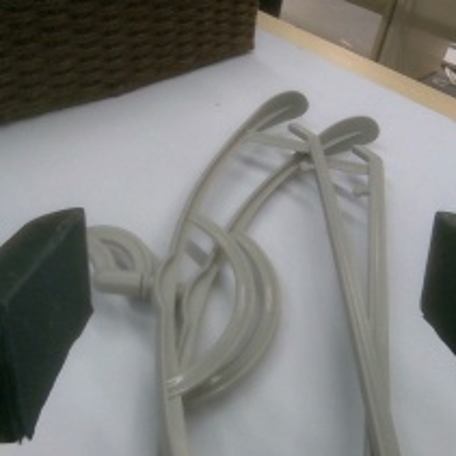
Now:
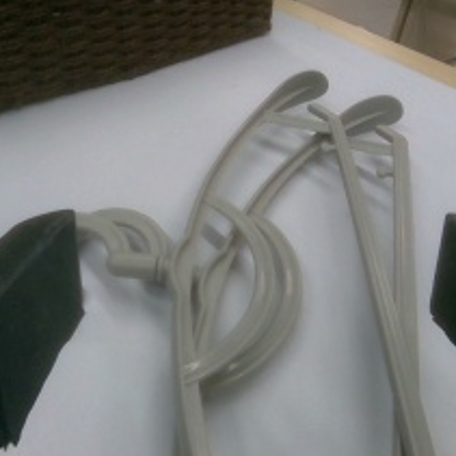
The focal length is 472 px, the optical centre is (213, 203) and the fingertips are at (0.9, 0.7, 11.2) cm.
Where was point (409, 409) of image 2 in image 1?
[379, 422]
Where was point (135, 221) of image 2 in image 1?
[120, 238]
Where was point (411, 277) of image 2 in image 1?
[384, 293]
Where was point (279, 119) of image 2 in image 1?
[261, 139]
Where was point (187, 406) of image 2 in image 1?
[170, 419]
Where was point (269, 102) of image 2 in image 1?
[251, 121]
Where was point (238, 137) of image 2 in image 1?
[221, 155]
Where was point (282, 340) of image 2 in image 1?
[261, 354]
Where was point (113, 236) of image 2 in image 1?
[99, 253]
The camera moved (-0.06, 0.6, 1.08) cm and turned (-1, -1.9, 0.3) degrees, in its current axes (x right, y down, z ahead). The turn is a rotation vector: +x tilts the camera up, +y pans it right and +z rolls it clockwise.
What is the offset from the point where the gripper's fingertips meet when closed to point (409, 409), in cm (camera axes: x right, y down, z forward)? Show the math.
Match in image 1: (379, 422)
Lens distortion: small
Without the rotation = (379, 422) rotated by (1, 1.9, -0.3) degrees = (397, 414)
Parallax in x = 397 - 409 = -12 px
Pixels from centre = 397 - 213 = 184 px
Depth = (focal length · move right - pixels from centre · move ahead) / parallax = (472 · (-0.06) - 184 · 1.08) / (-12) = (-28.32 - 198.72) / (-12) = -227.04 / (-12) = 18.9 cm
Right of the camera = (x - centre x) · depth / focal length = (409 - 213) · 18.9 / 472 = 7.8 cm
Down from the camera = (y - centre y) · depth / focal length = (409 - 203) · 18.9 / 472 = 8.2 cm
Offset = (right, down, depth) - fingertips = (7.8, 8.2, 18.9) - (0.9, 0.7, 11.2) = (6.9, 7.5, 7.7) cm
If I closed now, would that point be between the fingertips? no
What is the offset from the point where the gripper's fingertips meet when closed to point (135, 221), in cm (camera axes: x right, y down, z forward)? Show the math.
Match in image 1: (120, 238)
Lens distortion: small
Without the rotation = (120, 238) rotated by (1, 1.9, -0.3) degrees = (136, 230)
Parallax in y = 230 - 221 = 9 px, too small to triangulate
Depth ≈ 26.6 cm
Right of the camera = (x - centre x) · depth / focal length = (135 - 213) · 26.6 / 472 = -4.4 cm
Down from the camera = (y - centre y) · depth / focal length = (221 - 203) · 26.6 / 472 = 1.0 cm
Offset = (right, down, depth) - fingertips = (-4.4, 1.0, 26.6) - (0.9, 0.7, 11.2) = (-5.3, 0.3, 15.4) cm
If I closed now, would that point be between the fingertips? no
